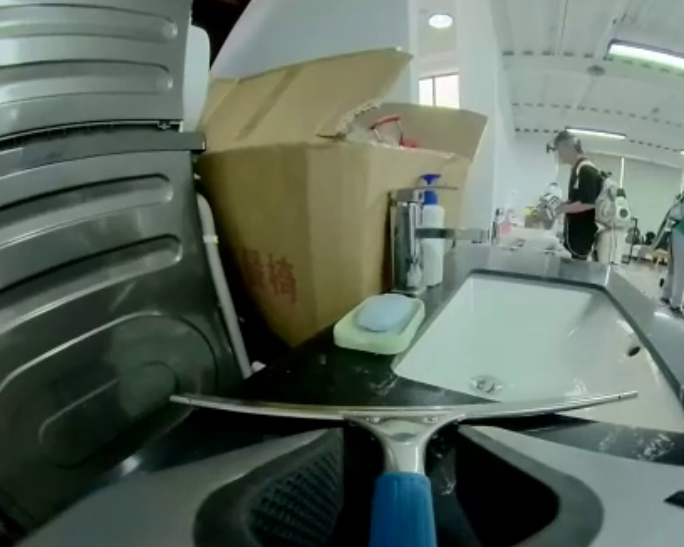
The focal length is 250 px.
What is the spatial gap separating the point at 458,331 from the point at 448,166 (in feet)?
1.40

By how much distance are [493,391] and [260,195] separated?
0.45m

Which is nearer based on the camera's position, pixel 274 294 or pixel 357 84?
pixel 357 84

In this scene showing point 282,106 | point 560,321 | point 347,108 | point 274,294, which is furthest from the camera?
point 274,294

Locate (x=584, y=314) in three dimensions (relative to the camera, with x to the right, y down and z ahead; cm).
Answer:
(35.1, 5.1, 26.3)

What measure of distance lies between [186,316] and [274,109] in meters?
0.40

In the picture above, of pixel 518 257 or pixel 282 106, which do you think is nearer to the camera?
pixel 282 106

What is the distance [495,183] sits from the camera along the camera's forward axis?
1598 mm

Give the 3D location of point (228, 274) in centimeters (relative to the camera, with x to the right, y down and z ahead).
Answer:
(-27.7, -0.2, 62.0)

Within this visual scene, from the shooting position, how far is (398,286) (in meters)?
0.44

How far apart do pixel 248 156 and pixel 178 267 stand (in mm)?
222

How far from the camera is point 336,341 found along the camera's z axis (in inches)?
11.37

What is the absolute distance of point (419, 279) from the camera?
0.43m

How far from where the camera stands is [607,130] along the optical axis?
2826 mm

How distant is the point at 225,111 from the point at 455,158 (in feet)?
1.81

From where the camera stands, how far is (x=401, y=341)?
0.27 m

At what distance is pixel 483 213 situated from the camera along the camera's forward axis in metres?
1.66

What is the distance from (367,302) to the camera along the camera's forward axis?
1.106 feet

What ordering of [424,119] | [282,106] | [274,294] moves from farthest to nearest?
[424,119] > [274,294] > [282,106]

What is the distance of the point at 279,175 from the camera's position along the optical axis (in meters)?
0.41

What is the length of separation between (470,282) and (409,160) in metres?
0.28

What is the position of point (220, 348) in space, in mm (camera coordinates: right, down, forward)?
(-254, 146, 500)

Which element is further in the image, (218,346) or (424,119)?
(424,119)
